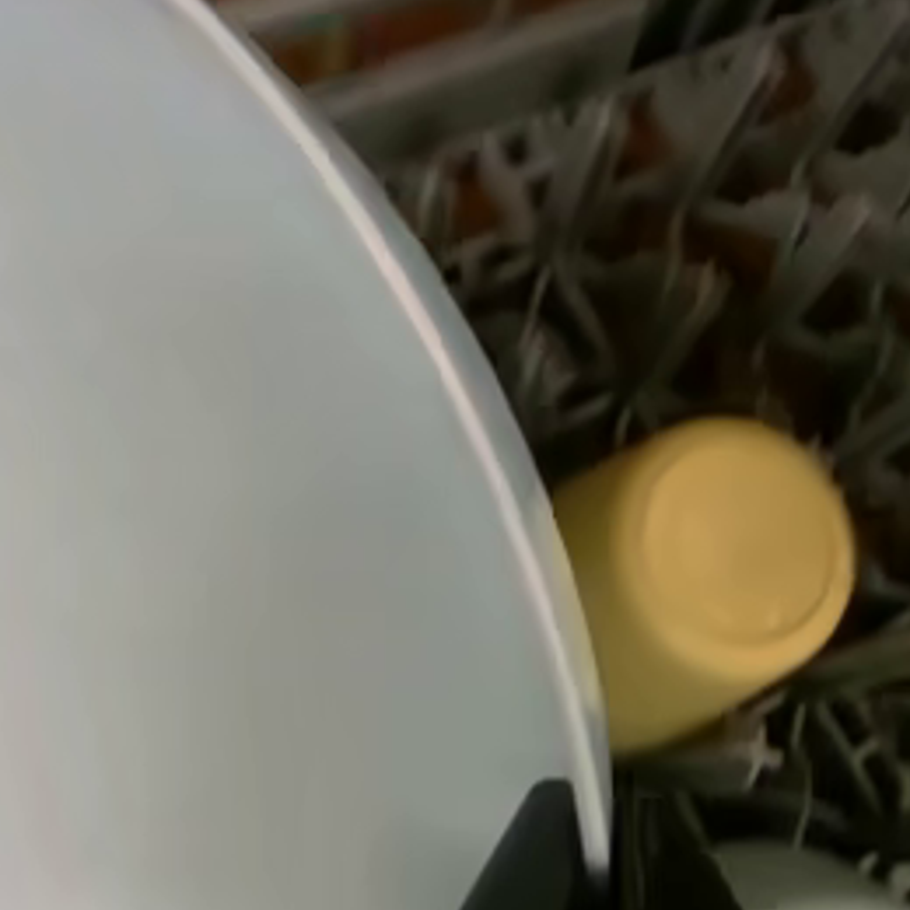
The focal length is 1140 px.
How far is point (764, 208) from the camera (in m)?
0.384
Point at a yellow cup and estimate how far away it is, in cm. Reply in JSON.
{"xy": [694, 579], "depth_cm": 23.8}
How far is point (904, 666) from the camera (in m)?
0.350
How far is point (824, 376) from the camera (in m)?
0.382
